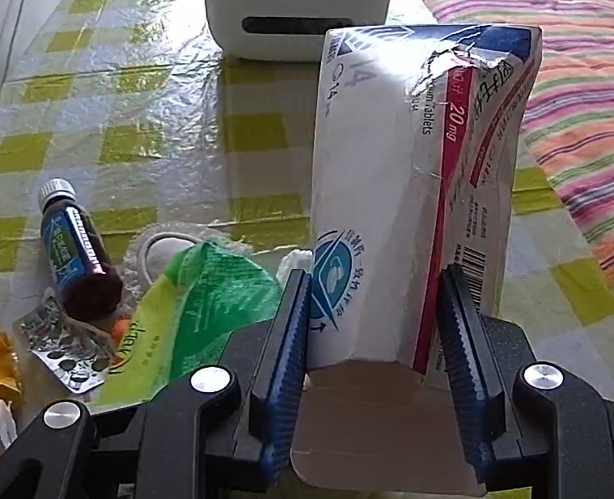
If I'm looking through this camera, how far away is point (443, 291) (centimetres)? A rough figure will do. Answer in a sentence. -> The camera's distance to point (443, 291) comes out to 11 cm.
how far apart point (249, 468) and point (574, 13)
(in centimetres) A rough figure will do. Answer in a sentence. -> The distance separating point (249, 468) and point (574, 13) is roughly 86 cm.
is point (249, 468) nearer to camera compared to point (574, 13)
Reply YES or NO. -> YES
If you measured from the camera, would point (576, 36) or point (387, 103) be closer? Answer in a sentence. -> When point (576, 36) and point (387, 103) are compared by distance to the camera, the closer is point (387, 103).
Give the depth of point (383, 259) relative to the camera. (in centimetres) A rough figure will do. Answer in a sentence. -> The scene depth at point (383, 259) is 11 cm.
